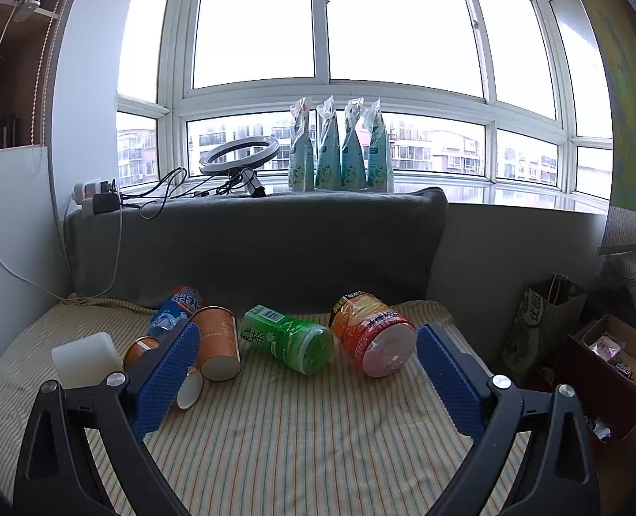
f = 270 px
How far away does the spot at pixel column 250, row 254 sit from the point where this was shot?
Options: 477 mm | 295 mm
477 mm
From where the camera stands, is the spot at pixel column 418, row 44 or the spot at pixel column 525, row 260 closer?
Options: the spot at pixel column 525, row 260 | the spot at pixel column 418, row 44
the spot at pixel column 525, row 260
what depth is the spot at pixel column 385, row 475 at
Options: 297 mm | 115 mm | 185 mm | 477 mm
185 mm
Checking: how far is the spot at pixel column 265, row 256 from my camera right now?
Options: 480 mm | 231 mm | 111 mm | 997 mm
480 mm
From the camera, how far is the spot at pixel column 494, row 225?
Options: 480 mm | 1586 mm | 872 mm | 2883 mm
480 mm
